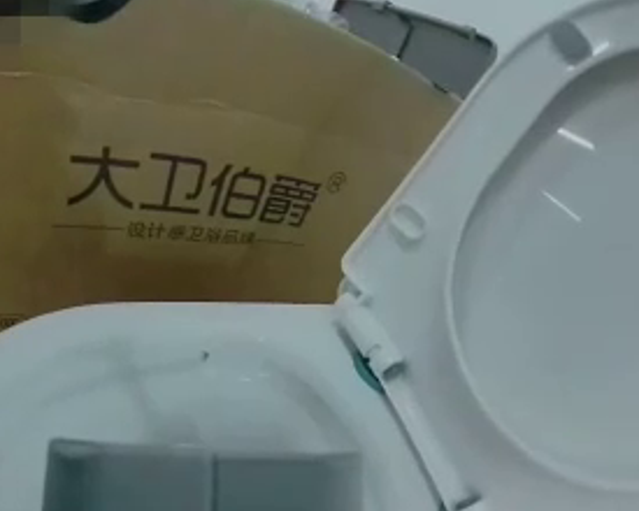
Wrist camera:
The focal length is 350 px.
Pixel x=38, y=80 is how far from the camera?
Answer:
approximately 26.6cm
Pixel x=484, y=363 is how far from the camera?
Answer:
approximately 26.9cm
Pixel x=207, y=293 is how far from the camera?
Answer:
approximately 55.2cm
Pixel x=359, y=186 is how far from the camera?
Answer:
approximately 57.7cm
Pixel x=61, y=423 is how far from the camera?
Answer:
approximately 20.5cm
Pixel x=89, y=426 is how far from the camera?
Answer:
approximately 22.4cm
